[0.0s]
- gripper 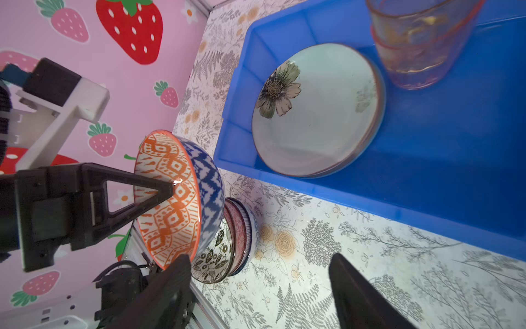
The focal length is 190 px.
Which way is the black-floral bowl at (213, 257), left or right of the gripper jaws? Left
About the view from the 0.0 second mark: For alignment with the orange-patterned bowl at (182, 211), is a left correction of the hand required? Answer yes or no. Yes
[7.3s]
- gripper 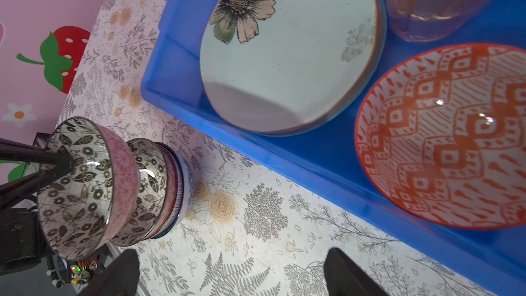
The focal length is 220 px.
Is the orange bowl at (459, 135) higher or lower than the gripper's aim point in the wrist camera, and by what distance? 0.6 cm up
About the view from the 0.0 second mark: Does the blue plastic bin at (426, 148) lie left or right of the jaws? Right
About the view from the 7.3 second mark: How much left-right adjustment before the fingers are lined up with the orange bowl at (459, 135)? 18.9 cm right
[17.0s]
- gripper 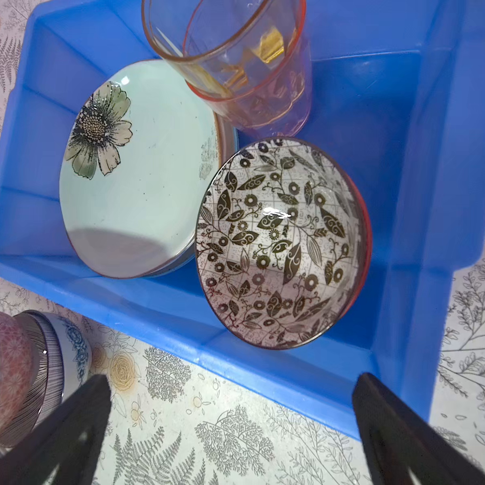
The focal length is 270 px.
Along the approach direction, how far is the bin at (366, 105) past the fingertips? Approx. 17.5 cm
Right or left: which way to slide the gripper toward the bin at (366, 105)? Right
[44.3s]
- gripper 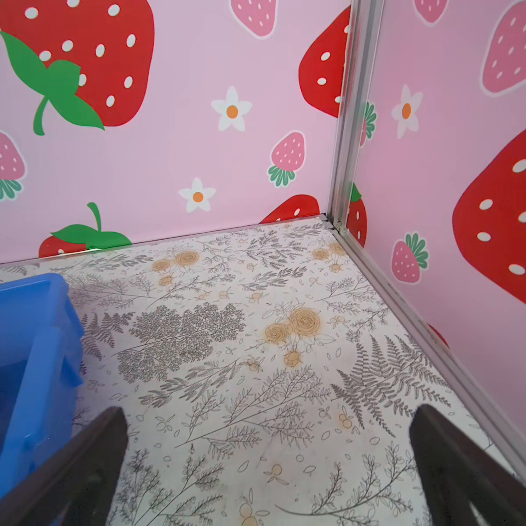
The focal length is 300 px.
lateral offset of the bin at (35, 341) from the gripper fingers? 18.9 cm left
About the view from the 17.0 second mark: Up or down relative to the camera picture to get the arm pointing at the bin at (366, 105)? Up
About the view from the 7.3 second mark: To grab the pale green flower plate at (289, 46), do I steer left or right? Right
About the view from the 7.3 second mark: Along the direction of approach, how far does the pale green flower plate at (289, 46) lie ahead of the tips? Approx. 20.5 cm
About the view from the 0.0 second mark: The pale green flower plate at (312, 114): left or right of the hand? Right
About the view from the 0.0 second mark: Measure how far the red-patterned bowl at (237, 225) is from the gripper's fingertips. Approx. 17.8 cm
